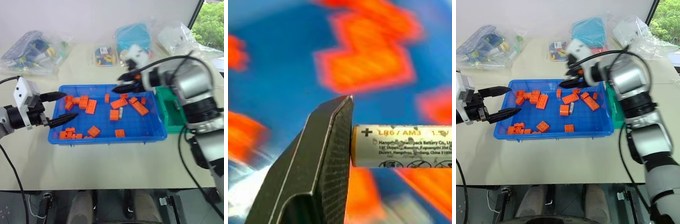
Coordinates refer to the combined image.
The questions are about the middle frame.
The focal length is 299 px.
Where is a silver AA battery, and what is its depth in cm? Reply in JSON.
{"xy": [426, 145], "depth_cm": 9.2}
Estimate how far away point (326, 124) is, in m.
0.08
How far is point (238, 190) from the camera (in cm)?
19.4
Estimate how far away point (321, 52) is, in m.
0.24
